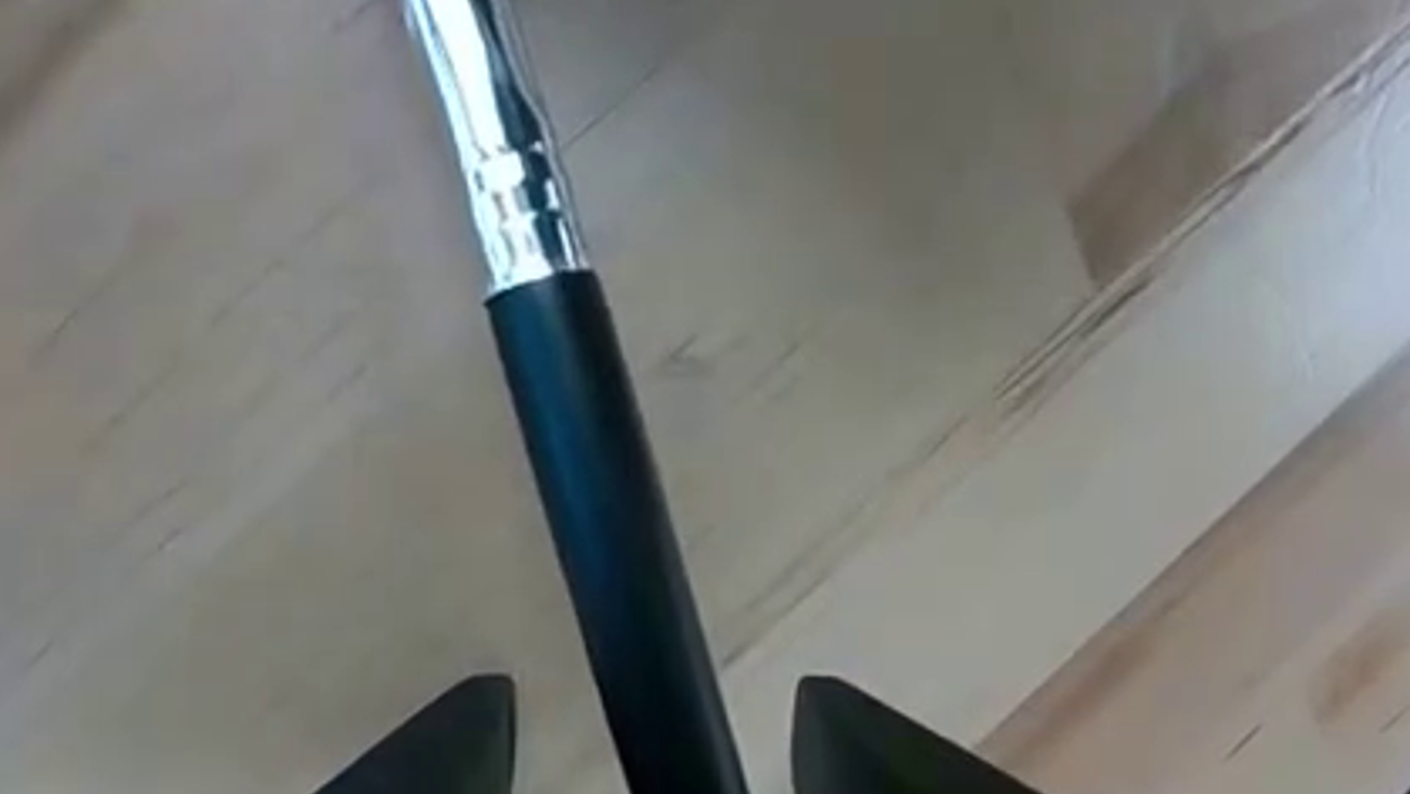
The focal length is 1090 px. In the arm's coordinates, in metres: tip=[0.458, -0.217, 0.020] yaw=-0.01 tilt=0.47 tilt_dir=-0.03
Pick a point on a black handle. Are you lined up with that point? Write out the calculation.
Black handle: pixel (614, 570)
Spot straight below the gripper: (640, 708)
Offset right in the image ≈ -0.013 m
Offset up in the image ≈ 0.025 m
Image right, in the arm's axes = (cos(yaw), sin(yaw)) = (cos(-0.01), sin(-0.01)) = (1.000, -0.010)
Image up, in the arm's axes = (-sin(yaw), cos(yaw)) = (0.010, 1.000)
Move = offset right * image right + offset up * image up = -0.013 * (1.000, -0.010) + 0.025 * (0.010, 1.000) = (-0.013, 0.025) m
Goal = tip + move = (0.458, -0.217) + (-0.013, 0.025) = (0.445, -0.192) m
Length of the move = sqrt((-0.013)^2 + 0.025^2) = 0.028 m
Lined up (within 0.02 m)? 0.028 >= 0.02, so no
